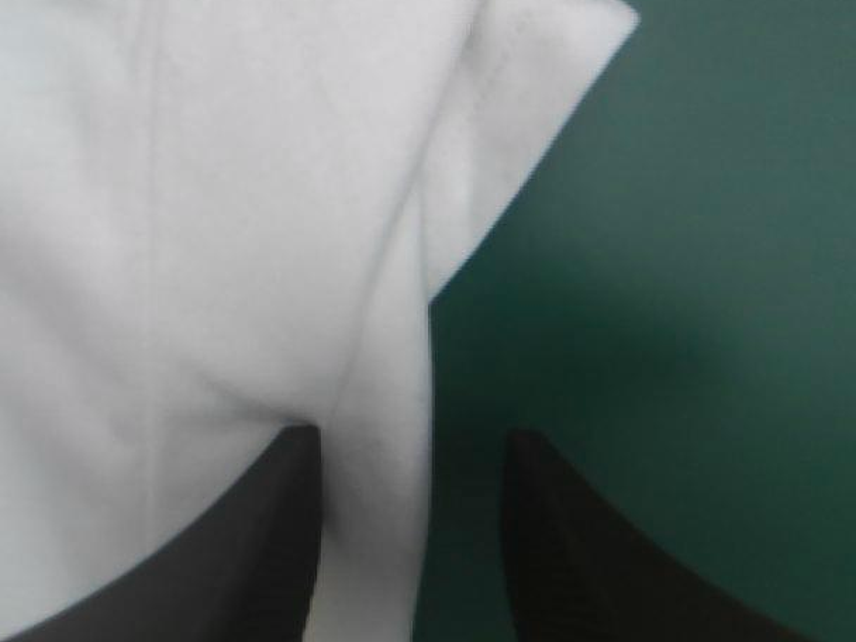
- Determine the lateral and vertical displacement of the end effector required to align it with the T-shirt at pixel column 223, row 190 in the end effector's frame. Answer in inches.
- Left 1.3 inches and up 1.9 inches.
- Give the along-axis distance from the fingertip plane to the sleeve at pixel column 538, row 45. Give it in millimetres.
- 16 millimetres.
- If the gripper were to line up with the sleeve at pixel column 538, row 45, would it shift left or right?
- Right.
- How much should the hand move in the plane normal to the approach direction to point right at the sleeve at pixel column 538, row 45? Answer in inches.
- Right 0.8 inches and up 2.8 inches.
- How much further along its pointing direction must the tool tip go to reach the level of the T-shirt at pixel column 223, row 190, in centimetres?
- 1.5 centimetres.
